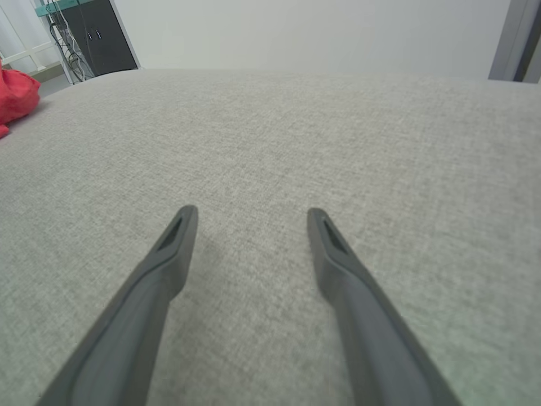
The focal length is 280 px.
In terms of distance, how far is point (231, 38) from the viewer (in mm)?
651

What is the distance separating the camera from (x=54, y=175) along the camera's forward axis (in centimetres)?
17.4

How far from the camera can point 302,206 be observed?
0.116 metres

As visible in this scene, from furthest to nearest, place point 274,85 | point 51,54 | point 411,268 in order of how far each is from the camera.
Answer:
1. point 51,54
2. point 274,85
3. point 411,268

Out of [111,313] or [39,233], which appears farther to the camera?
[39,233]

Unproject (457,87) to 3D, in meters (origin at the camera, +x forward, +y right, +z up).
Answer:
(0.183, 0.123, 0.076)

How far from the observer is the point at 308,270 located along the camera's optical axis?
92mm

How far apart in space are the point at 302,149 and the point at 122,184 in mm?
102

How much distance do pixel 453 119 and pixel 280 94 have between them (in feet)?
0.394

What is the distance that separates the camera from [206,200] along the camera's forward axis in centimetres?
12.8

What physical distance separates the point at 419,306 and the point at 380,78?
19.0 centimetres

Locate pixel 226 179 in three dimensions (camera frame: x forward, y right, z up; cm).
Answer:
(13.8, -2.2, 1.2)

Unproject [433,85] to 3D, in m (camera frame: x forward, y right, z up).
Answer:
(0.191, 0.111, 0.080)

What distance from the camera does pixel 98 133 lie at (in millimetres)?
213

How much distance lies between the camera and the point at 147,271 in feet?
0.243

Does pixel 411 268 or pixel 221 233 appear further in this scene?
pixel 221 233

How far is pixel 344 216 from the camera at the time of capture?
0.356 feet

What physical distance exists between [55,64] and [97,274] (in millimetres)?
2794

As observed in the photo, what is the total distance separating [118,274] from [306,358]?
0.250ft

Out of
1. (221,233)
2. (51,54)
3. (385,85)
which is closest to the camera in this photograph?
(221,233)

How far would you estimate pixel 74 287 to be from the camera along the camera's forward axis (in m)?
0.102

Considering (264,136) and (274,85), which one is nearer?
(264,136)

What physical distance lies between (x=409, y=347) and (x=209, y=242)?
0.075m
